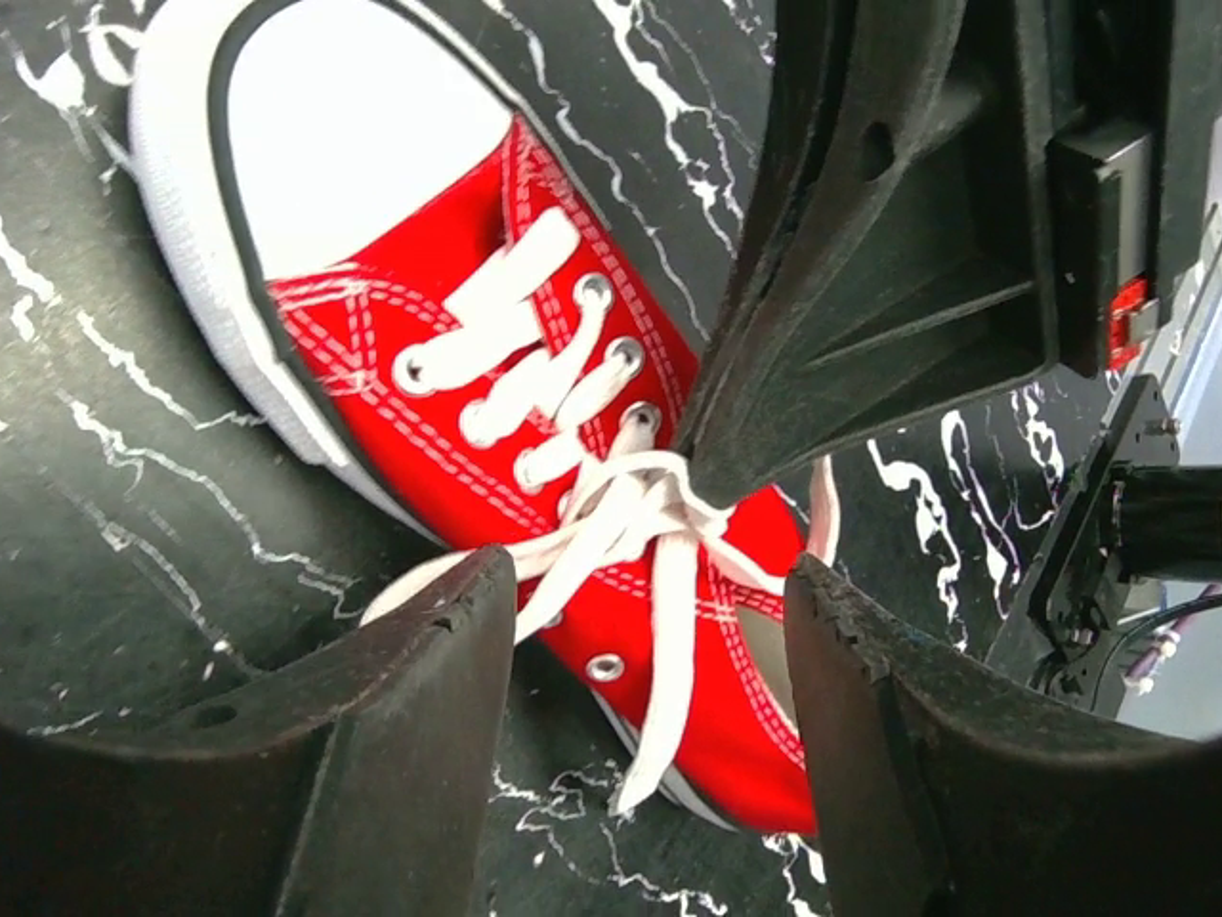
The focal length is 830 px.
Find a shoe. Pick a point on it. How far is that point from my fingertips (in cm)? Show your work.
Where the fingertips would meet: pixel (646, 565), depth ~ 14.9 cm
Shoe: pixel (451, 348), depth ~ 15.9 cm
Ahead = object depth - fingertip depth = 15.9 - 14.9 = 1.0 cm
Right of the fingertips ~ -3.8 cm
Down from the fingertips ~ -4.0 cm
Total distance = sqrt(ahead**2 + right**2 + down**2) = sqrt(1.0**2 + (-3.8)**2 + (-4.0)**2) = 5.6 cm
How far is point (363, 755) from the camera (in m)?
0.077
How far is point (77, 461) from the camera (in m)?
0.157
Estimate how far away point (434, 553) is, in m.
0.203
